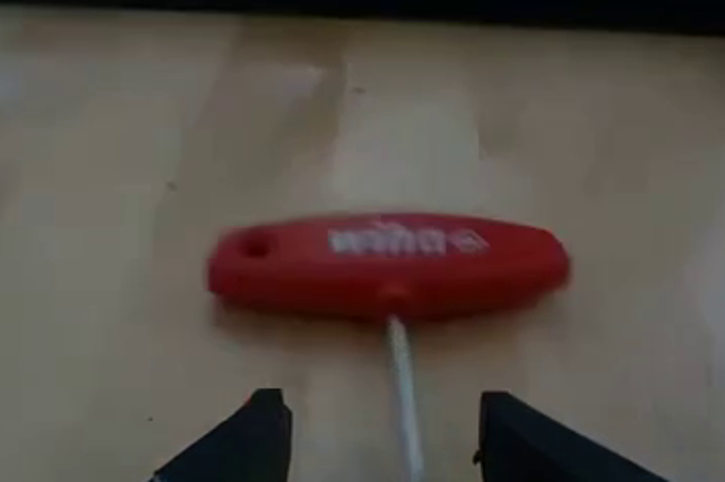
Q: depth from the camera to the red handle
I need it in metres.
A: 0.139
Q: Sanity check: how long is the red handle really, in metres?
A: 0.078
